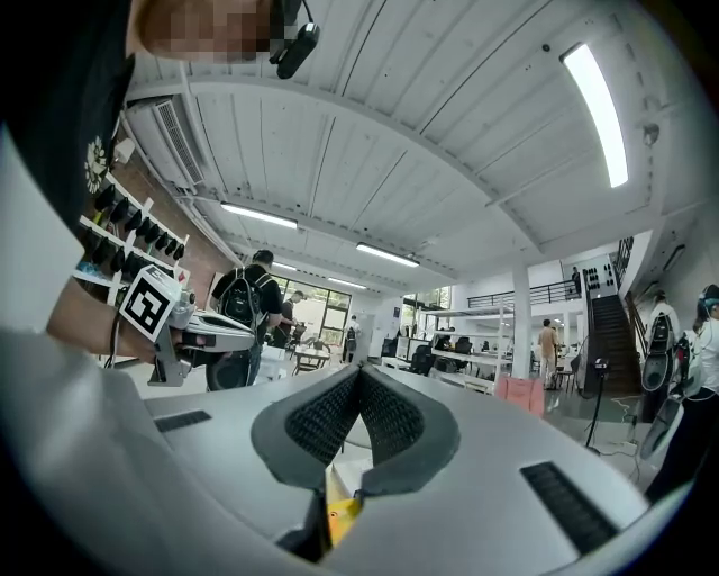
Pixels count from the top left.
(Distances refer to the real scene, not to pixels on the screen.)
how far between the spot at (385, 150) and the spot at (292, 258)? 3.76 meters.
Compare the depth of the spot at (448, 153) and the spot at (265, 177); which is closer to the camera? The spot at (448, 153).
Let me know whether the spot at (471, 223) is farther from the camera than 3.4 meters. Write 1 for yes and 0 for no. 0
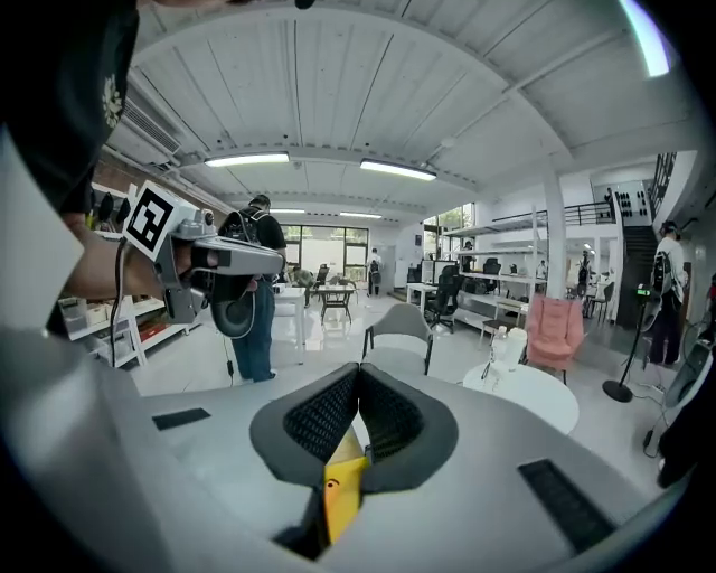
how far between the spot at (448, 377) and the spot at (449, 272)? 1.64 meters.
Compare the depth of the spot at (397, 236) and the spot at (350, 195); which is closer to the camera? The spot at (350, 195).
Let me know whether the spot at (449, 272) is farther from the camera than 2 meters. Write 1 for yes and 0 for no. 1
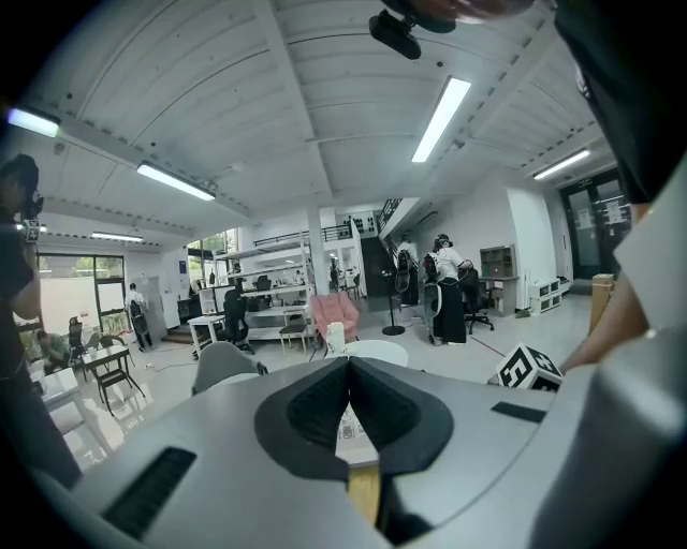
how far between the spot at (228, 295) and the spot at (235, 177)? 1.86 meters.
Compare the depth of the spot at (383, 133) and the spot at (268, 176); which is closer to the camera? The spot at (383, 133).
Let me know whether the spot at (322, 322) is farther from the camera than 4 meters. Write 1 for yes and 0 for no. 0
